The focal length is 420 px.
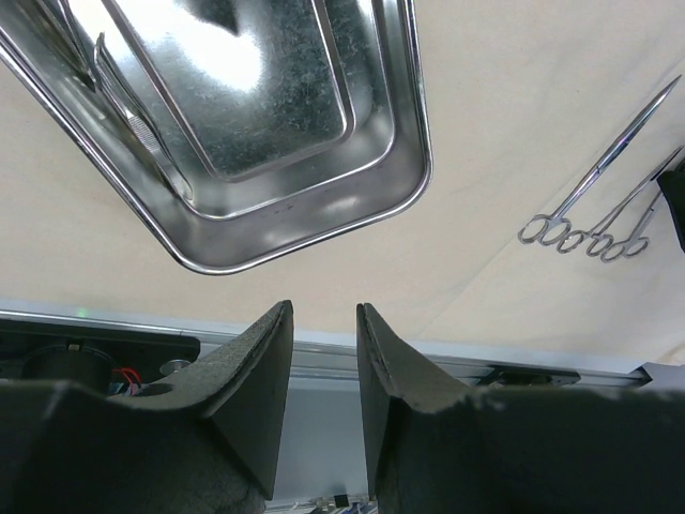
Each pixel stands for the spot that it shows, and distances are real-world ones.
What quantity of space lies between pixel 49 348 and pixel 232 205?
192 mm

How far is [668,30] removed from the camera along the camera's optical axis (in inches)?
10.20

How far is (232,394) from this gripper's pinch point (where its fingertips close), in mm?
80

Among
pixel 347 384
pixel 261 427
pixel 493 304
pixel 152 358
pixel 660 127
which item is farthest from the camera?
pixel 347 384

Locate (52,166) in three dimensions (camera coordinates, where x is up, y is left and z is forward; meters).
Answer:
(0.053, 0.161, 0.233)

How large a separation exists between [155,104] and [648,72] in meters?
0.31

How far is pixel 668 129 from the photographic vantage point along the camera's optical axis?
1.051 feet

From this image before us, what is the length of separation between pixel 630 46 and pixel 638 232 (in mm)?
220

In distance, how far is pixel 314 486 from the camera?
785mm

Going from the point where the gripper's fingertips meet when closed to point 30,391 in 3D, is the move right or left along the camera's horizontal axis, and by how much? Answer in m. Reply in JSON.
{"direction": "left", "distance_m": 0.020}

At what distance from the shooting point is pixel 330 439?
24.82 inches

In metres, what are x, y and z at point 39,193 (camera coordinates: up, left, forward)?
(0.040, 0.176, 0.242)

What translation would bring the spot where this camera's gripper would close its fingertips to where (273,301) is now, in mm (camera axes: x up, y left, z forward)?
(-17, 52, 213)

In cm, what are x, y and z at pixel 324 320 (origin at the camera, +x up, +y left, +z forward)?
(-5.6, 1.5, 40.0)

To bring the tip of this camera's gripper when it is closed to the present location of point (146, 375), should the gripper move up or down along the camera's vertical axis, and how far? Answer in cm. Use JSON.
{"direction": "down", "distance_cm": 8.9}

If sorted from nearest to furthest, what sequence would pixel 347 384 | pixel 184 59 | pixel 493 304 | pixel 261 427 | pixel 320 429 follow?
pixel 261 427, pixel 184 59, pixel 493 304, pixel 347 384, pixel 320 429

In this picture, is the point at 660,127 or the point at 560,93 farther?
the point at 660,127

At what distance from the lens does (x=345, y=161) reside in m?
0.28

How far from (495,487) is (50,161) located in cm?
27.4

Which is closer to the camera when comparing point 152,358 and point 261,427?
point 261,427

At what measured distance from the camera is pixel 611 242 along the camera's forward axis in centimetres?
41.7

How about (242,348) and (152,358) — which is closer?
(242,348)

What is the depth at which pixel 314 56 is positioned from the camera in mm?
222

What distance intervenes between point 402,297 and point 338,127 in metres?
0.20

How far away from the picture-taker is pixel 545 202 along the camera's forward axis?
0.35m

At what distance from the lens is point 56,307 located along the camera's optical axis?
31.1 cm

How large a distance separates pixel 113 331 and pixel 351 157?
0.24m
